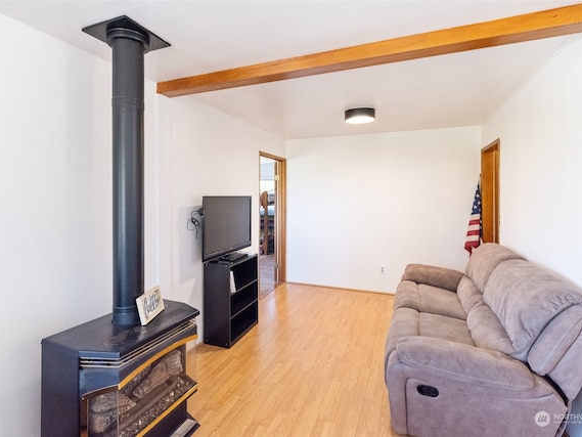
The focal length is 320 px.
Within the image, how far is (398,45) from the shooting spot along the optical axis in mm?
1752

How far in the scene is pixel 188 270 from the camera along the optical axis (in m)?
2.86

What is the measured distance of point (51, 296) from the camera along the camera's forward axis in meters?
1.74

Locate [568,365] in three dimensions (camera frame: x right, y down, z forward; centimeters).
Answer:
(132, 70, 155)

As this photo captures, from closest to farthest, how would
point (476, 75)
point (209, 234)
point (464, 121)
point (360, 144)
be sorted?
point (476, 75) → point (209, 234) → point (464, 121) → point (360, 144)

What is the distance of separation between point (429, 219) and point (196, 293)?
10.2 feet

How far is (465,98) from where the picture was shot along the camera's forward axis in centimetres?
294

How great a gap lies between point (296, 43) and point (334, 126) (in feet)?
7.34

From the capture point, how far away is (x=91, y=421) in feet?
4.76

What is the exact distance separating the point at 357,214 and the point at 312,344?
216cm

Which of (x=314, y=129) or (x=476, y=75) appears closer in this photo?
(x=476, y=75)

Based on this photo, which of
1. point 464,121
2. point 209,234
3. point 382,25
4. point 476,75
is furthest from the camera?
point 464,121

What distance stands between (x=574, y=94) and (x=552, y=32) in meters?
0.47

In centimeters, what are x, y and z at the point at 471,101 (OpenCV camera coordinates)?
(170, -110, 304)

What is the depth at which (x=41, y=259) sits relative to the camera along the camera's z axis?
1689 mm

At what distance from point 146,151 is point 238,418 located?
6.49 ft

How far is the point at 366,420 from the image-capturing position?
1996mm

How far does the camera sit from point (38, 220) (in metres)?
1.67

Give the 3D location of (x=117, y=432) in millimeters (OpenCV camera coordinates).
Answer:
(-814, 999, 1465)

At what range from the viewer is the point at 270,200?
769 cm

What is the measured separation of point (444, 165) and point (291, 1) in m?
3.40

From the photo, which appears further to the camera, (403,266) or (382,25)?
(403,266)

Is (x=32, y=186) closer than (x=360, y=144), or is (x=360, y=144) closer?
(x=32, y=186)
